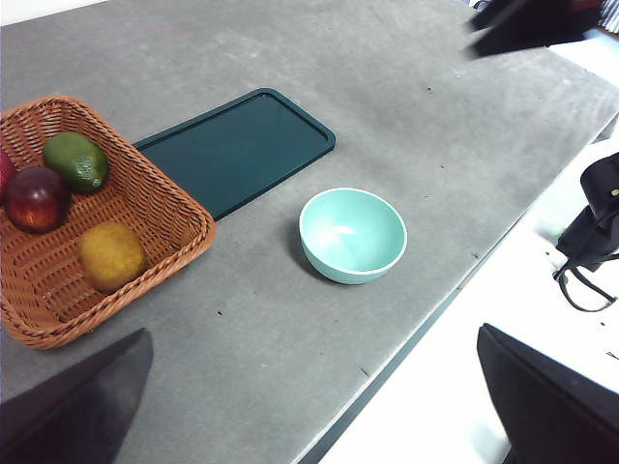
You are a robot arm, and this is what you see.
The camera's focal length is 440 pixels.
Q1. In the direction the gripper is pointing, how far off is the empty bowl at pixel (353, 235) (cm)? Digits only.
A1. 39.1

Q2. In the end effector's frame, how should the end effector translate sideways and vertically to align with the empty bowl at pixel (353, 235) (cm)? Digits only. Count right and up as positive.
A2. [4.3, -11.9]

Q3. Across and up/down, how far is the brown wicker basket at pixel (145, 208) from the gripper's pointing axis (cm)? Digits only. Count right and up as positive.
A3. [-19.2, -7.6]

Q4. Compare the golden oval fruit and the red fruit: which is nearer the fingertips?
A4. golden oval fruit

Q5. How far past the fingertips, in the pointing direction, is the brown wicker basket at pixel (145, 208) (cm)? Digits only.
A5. 36.5

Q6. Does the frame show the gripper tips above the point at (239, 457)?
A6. yes

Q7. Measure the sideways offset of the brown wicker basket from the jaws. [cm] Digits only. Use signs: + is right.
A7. -19.2

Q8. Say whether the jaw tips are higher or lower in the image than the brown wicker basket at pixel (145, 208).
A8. lower

